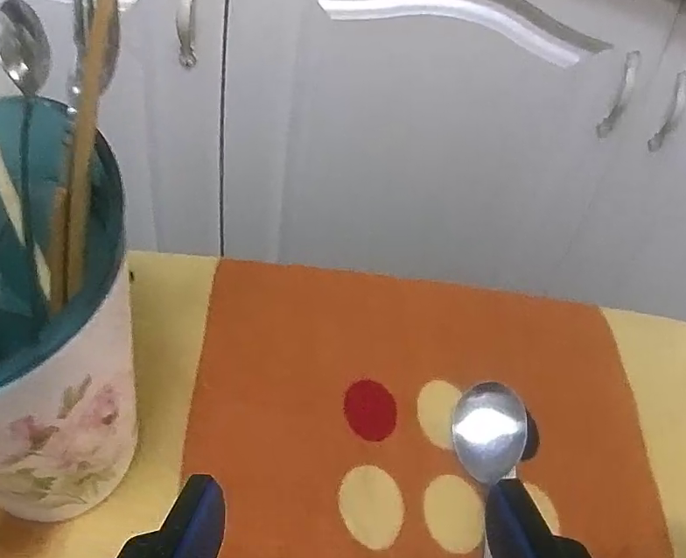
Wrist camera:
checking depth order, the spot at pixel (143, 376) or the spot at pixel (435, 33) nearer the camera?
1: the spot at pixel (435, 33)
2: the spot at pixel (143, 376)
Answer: 2: the spot at pixel (143, 376)
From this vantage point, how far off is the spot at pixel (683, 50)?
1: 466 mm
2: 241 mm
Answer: 1: 466 mm
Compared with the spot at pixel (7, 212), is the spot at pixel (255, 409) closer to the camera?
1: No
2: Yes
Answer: 1: No
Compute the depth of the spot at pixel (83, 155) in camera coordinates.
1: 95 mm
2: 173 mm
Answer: 2: 173 mm
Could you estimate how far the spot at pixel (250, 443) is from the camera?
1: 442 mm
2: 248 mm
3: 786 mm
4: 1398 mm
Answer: 2: 248 mm
